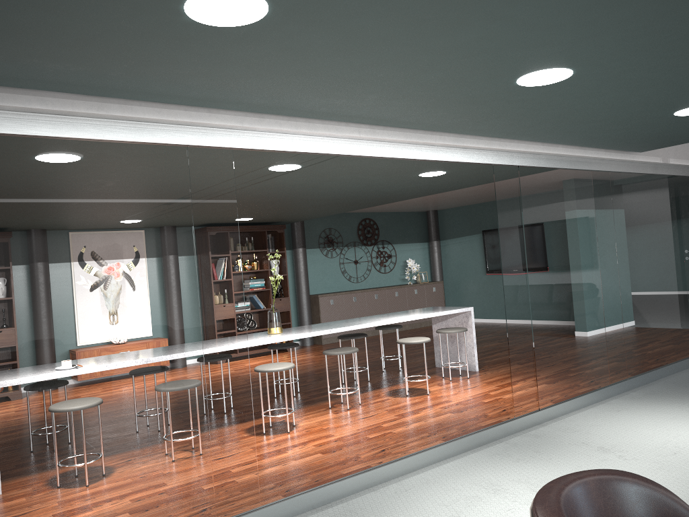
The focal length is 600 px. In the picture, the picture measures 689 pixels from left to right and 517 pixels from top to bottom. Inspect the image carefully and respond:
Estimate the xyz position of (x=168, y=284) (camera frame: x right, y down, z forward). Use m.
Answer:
(-0.81, 0.12, 2.73)

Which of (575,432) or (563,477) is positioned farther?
(575,432)

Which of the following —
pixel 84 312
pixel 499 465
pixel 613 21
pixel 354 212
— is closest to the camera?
pixel 613 21

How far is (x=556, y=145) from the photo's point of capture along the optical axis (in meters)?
4.51

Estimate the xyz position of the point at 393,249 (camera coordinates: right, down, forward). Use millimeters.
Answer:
(932, -174, 11399)

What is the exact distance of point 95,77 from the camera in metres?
2.25

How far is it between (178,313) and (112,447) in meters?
0.63

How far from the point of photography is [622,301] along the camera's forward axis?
512 centimetres

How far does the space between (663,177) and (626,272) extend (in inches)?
47.3

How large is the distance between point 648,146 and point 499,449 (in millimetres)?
2847

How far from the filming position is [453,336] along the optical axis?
6.69 m

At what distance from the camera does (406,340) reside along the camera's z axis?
5.56m

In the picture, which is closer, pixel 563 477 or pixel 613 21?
pixel 563 477

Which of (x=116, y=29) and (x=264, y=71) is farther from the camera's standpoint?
(x=264, y=71)

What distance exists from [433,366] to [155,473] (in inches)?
186

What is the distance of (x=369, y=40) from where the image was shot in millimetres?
2106

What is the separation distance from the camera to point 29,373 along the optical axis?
2373 millimetres

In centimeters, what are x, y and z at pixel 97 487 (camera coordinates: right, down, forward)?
(-103, 96, 250)

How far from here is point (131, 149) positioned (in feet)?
8.76

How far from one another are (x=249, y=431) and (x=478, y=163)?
2343mm

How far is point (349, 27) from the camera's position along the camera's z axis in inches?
77.9

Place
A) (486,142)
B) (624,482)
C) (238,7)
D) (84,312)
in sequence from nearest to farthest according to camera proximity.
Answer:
(624,482) < (238,7) < (84,312) < (486,142)

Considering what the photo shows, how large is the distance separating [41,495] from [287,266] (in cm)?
765
